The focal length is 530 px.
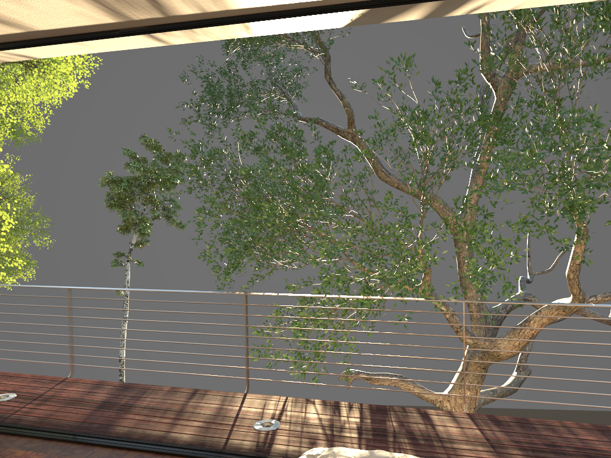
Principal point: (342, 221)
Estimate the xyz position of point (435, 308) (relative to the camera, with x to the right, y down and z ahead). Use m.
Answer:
(1.16, 1.09, 6.55)

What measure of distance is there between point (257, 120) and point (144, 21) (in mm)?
5684

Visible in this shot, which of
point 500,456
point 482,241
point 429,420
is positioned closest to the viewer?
point 500,456

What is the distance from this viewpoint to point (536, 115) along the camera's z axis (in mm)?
6543

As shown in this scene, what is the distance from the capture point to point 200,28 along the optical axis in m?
3.22

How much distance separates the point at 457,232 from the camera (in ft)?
21.7

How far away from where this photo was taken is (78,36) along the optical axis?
10.3 ft

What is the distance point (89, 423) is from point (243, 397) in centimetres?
104

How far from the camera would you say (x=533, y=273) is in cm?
1414

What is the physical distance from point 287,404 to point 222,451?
795 mm

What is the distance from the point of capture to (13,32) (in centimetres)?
300

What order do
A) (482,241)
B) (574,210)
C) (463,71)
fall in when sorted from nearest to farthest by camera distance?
(574,210) → (482,241) → (463,71)

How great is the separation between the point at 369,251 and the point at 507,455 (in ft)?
13.2

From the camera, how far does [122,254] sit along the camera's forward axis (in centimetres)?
2173

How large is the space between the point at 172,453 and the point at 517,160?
608 cm

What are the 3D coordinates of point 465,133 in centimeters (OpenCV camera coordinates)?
(144, -103, 620)

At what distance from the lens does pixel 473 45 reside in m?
6.88

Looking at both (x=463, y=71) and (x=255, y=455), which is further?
(x=463, y=71)

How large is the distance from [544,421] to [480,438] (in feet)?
1.77

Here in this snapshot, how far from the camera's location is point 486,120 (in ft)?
22.3

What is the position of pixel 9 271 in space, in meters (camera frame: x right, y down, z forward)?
(-9.83, 1.47, 15.56)

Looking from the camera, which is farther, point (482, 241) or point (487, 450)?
point (482, 241)

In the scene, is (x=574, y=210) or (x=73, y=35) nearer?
(x=73, y=35)
